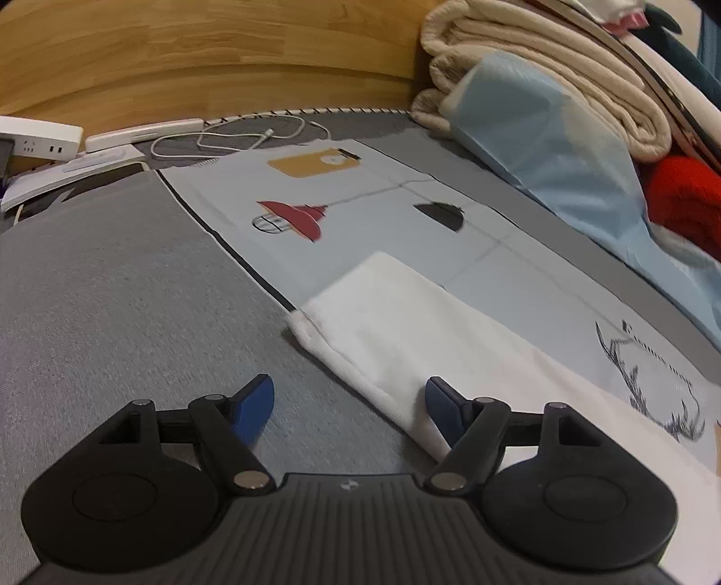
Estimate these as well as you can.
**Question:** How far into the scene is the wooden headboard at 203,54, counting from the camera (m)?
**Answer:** 0.384 m

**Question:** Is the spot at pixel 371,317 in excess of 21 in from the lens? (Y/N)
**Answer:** N

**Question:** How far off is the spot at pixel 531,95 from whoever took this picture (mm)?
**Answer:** 438 mm

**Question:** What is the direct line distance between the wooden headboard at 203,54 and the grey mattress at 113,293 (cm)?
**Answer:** 43.7 cm

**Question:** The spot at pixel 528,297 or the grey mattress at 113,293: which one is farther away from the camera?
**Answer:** the spot at pixel 528,297

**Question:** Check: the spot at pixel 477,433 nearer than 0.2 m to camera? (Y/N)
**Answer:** Y

